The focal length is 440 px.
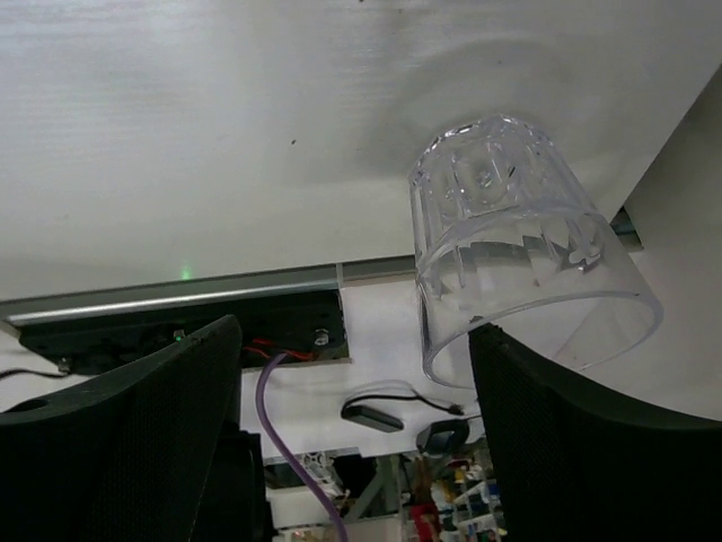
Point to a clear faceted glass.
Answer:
[508,225]

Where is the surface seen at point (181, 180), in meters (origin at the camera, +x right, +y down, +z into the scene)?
(-0.082, -0.038, 0.189)

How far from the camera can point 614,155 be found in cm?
20.8

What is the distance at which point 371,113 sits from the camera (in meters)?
0.171

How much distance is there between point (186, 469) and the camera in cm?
10.5

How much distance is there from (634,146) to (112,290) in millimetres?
288

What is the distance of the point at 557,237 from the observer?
144mm

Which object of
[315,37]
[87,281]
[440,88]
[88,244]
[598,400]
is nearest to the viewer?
[598,400]

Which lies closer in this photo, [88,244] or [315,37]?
[315,37]

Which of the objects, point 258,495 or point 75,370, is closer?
point 258,495

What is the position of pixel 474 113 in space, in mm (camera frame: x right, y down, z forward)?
(42, -62, 177)

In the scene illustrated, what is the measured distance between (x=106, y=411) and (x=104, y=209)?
0.155 meters

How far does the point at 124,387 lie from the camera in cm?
8.5

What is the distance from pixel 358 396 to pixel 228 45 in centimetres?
38.0

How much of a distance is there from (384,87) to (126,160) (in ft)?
0.350

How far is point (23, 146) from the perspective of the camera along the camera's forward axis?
0.165m

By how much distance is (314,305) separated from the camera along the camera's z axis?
279mm

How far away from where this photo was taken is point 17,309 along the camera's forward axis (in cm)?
25.7
